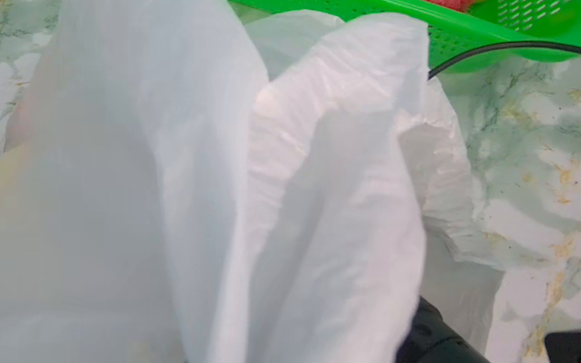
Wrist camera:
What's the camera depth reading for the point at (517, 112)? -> ~42.7 cm
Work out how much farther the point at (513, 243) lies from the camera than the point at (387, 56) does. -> ~29.5 cm
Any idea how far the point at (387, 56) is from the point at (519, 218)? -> ~34.1 cm
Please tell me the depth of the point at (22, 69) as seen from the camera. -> ~32.3 cm
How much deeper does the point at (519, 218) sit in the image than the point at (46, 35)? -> ~6.5 cm
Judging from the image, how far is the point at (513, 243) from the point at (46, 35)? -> ~39.2 cm
